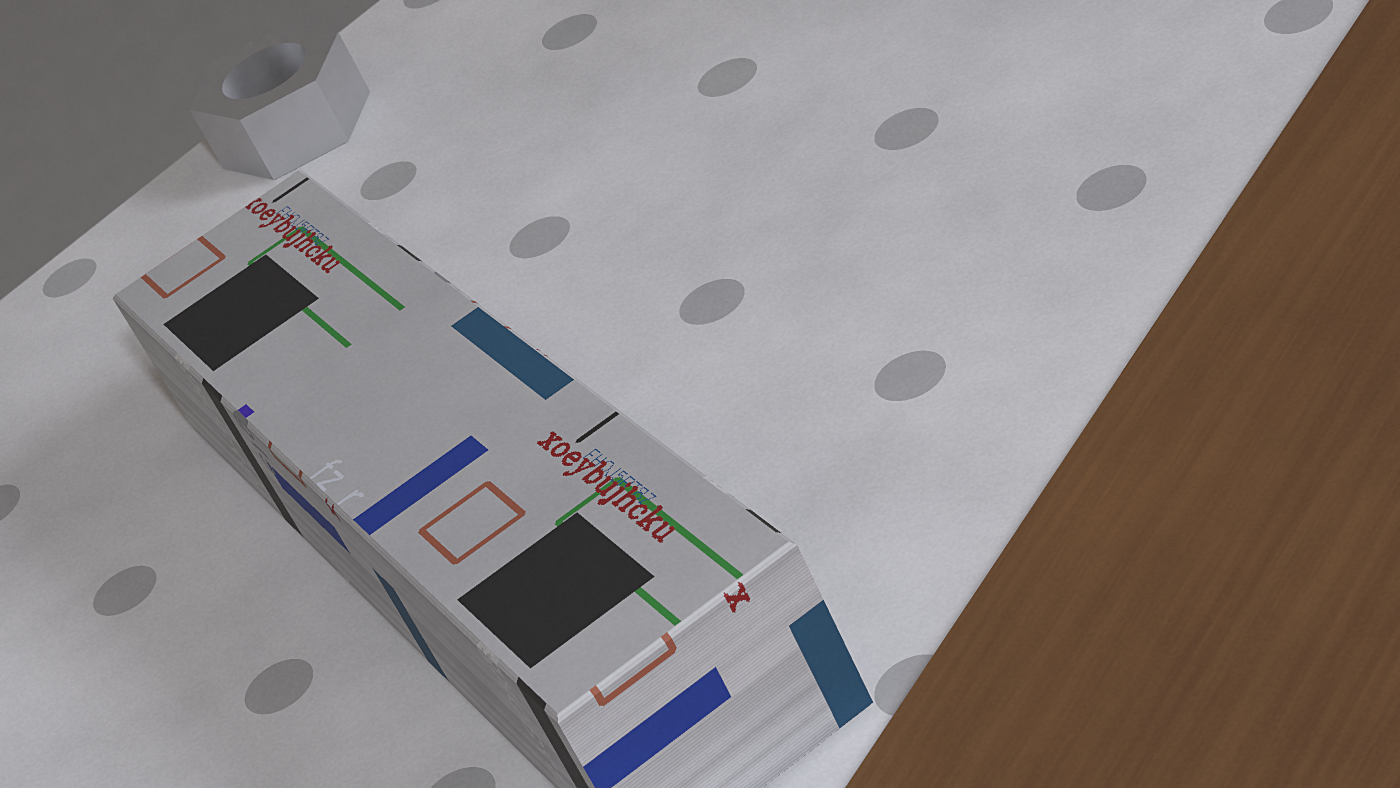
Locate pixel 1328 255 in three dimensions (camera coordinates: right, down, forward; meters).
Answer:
(0.105, -0.023, 0.516)

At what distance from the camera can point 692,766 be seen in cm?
46.2

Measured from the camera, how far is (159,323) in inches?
22.63

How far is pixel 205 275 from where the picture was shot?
0.582m

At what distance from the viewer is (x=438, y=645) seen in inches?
19.79

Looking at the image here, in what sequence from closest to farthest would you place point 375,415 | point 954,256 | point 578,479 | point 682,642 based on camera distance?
1. point 682,642
2. point 578,479
3. point 375,415
4. point 954,256

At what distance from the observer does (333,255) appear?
0.570 meters

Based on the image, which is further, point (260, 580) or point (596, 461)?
point (260, 580)

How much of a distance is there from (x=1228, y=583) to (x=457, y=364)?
0.459 feet

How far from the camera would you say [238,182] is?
68.3 centimetres

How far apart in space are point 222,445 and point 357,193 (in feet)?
0.302

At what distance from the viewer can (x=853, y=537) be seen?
0.510m

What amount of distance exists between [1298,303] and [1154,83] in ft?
0.269

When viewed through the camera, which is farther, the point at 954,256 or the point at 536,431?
the point at 954,256

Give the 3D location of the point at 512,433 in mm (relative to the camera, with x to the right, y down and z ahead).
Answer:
(-31, 6, 505)

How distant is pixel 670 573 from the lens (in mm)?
461

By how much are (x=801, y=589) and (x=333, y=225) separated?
0.157m
